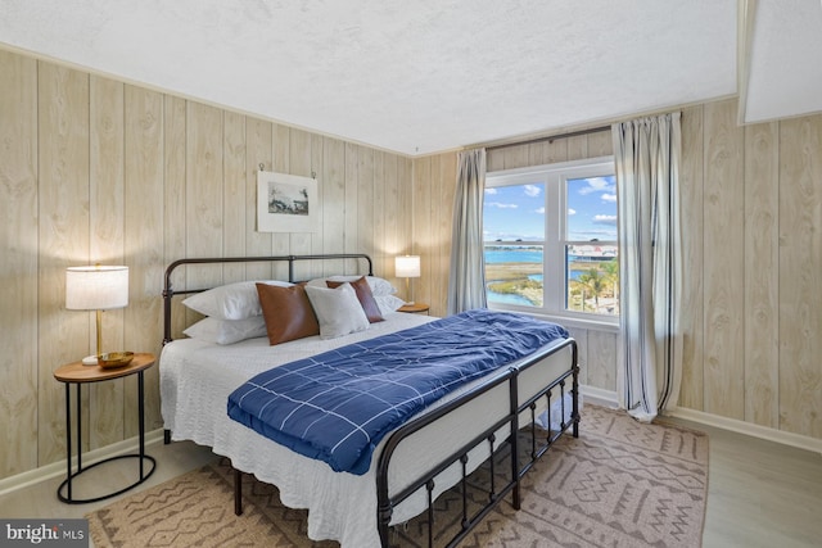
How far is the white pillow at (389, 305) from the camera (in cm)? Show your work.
Opposite edges: (380, 310), (404, 300)
Actual span ≈ 24.7 cm
Span in the image = sqrt((404 - 380)^2 + (310 - 300)^2) = 26 px
Focal length ≈ 390 px
Depth = focal length * actual span / span in the image = 390 * 24.7 / 26 = 370.5 cm
